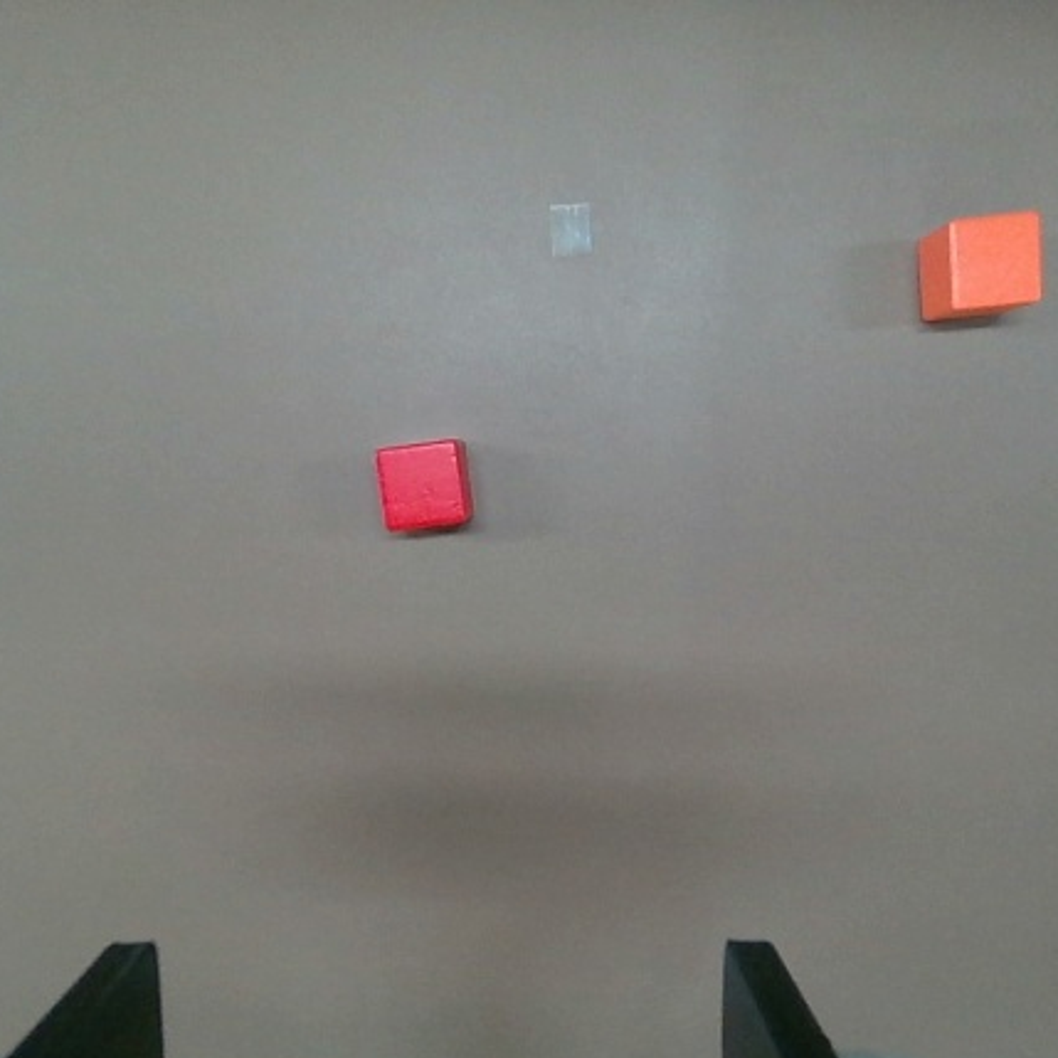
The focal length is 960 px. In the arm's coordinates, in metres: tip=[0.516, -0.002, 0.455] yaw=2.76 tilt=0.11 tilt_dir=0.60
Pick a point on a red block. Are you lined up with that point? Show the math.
Red block: pixel (427, 494)
Going straight down, the gripper lands at: (532, 568)
Offset right in the image ≈ -0.061 m
Offset up in the image ≈ 0.052 m
Image right, in the arm's axes = (cos(yaw), sin(yaw)) = (cos(2.76), sin(2.76)) = (-0.928, 0.372)
Image up, in the arm's axes = (-sin(yaw), cos(yaw)) = (-0.372, -0.928)
Move = offset right × image right + offset up × image up = -0.061 × (-0.928, 0.372) + 0.052 × (-0.372, -0.928) = (0.037, -0.071) m
Target = tip + move = (0.516, -0.002) + (0.037, -0.071) = (0.553, -0.073) m
Distance to move = √(0.037² + (-0.071)²) = 0.080 m
Lined up (within 0.02 m)? 0.080 ≥ 0.02, so no
